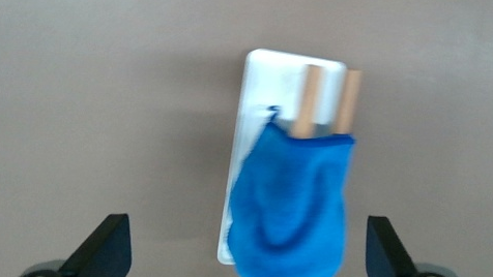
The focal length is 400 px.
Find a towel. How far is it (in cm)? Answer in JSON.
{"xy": [287, 232], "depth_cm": 31.5}
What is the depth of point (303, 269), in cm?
31.6
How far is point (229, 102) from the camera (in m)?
0.43
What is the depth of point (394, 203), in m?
0.48
